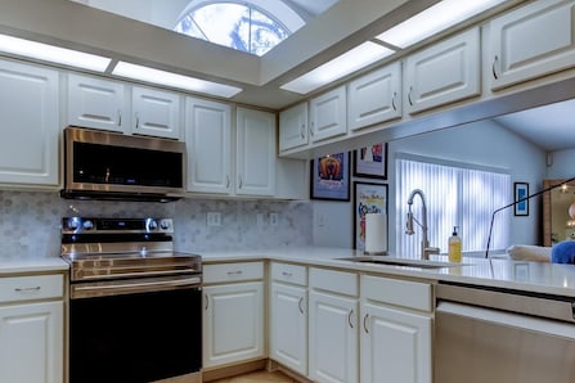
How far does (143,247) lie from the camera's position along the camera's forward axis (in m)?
2.72

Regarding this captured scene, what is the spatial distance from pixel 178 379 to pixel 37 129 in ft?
5.64

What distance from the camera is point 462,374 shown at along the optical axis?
1.53 metres

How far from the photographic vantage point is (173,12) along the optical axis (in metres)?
3.22

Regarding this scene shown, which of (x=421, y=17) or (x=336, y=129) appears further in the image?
(x=336, y=129)

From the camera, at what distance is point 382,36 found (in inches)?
80.9

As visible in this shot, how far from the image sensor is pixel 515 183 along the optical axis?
6787 millimetres

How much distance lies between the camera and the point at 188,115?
9.33ft

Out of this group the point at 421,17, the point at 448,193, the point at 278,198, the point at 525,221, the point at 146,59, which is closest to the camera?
the point at 421,17

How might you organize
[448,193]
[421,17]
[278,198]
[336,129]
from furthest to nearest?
[448,193] → [278,198] → [336,129] → [421,17]

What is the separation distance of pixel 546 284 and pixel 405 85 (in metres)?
1.27

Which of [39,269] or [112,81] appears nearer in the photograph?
[39,269]

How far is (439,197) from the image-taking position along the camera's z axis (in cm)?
529

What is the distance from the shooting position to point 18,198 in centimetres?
239

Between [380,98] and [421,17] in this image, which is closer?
[421,17]

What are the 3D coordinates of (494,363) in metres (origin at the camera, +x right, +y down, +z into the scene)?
(0.77, 0.64, 1.42)

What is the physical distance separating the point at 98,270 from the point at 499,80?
2193 mm

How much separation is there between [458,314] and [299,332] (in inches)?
46.3

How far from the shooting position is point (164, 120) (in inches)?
107

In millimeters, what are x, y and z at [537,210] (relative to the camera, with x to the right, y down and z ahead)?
(4564, 361, 7204)

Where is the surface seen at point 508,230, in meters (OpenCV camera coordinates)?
(3.71, 0.68, 6.56)

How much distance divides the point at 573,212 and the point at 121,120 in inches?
173

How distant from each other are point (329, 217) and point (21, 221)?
2.56 m
